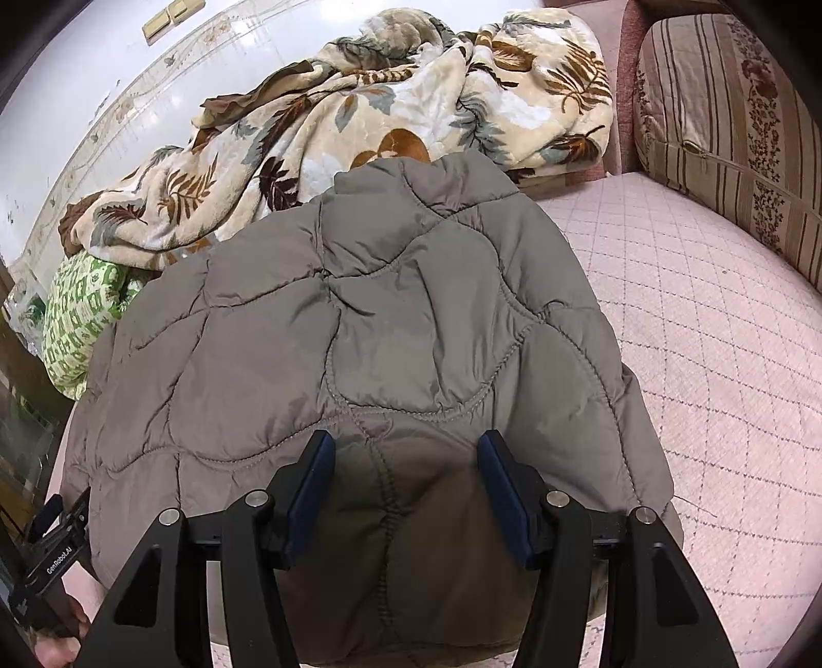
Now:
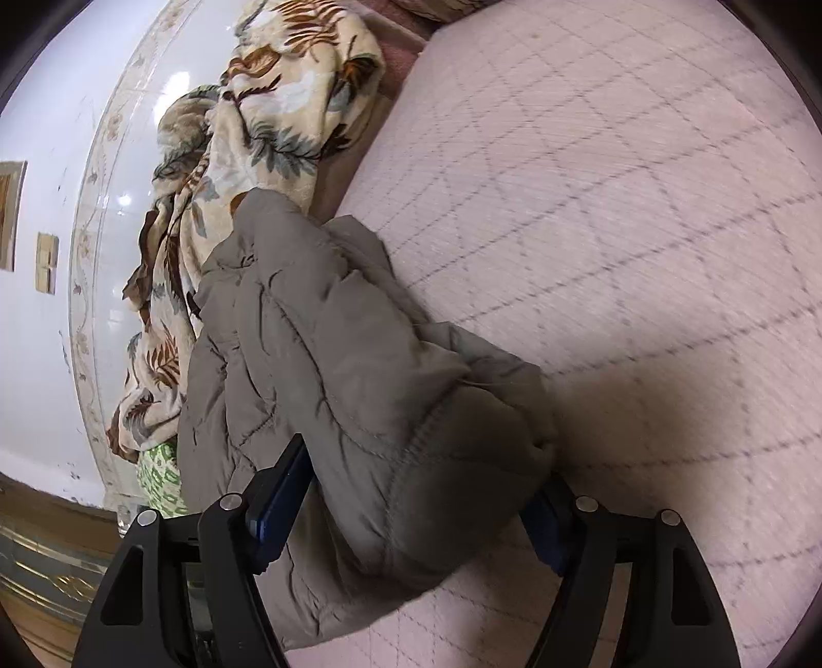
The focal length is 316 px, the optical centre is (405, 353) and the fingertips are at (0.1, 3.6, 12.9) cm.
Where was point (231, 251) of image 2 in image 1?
[432, 184]
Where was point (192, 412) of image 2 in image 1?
[217, 276]
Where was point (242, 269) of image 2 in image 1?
[431, 212]
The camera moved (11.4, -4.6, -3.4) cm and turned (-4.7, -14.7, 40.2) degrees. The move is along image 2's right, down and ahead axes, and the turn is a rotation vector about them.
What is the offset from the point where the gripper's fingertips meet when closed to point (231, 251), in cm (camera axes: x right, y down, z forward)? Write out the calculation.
In image 1: (432, 184)
Lens distortion: too large to triangulate
Depth ≈ 20.8 cm
Right of the camera ≈ -13.5 cm
Down from the camera ≈ -7.9 cm
From the fingertips = (right, down, depth) − fingertips = (-13.5, -7.9, 20.8) − (0.1, 3.6, 12.9) = (-13.6, -11.5, 7.9) cm
Between the fingers? no
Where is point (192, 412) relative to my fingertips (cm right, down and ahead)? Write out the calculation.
In image 1: (217, 276)
Lens distortion: too large to triangulate
Depth ≈ 24.4 cm
Right of the camera ≈ -20.0 cm
Down from the camera ≈ 5.5 cm
From the fingertips = (right, down, depth) − fingertips = (-20.0, 5.5, 24.4) − (0.1, 3.6, 12.9) = (-20.1, 1.9, 11.5) cm
Between the fingers? no
